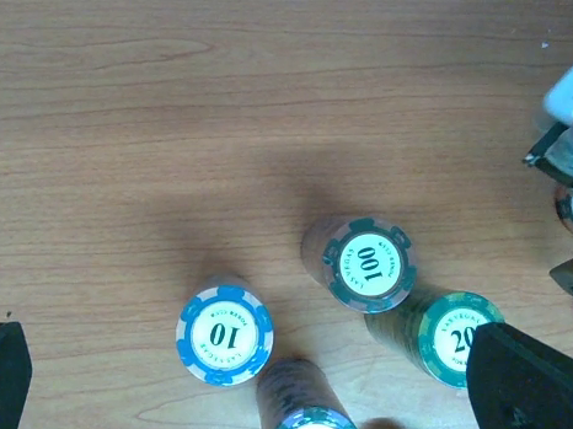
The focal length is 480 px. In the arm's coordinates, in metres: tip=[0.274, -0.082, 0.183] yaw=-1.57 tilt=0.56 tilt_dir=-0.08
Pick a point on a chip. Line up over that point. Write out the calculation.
Chip: pixel (223, 330)
Where the gripper would land: (236, 294)
Gap right in the picture: about -0.006 m
Gap up in the picture: about -0.014 m
Picture right, in the arm's axes = (cos(yaw), sin(yaw)) = (cos(-1.57), sin(-1.57)) = (0.001, -1.000)
Picture up, in the arm's axes = (-sin(yaw), cos(yaw)) = (1.000, 0.001)
Move = gap right * picture right + gap up * picture up = -0.006 * (0.001, -1.000) + (-0.014) * (1.000, 0.001) = (-0.014, 0.006) m
New position = tip + move = (0.274, -0.082) + (-0.014, 0.006) = (0.260, -0.076) m
Distance to move = sqrt((-0.014)^2 + 0.006^2) = 0.015 m
Lined up to begin with (within 0.02 m)? 0.015 < 0.02, so yes
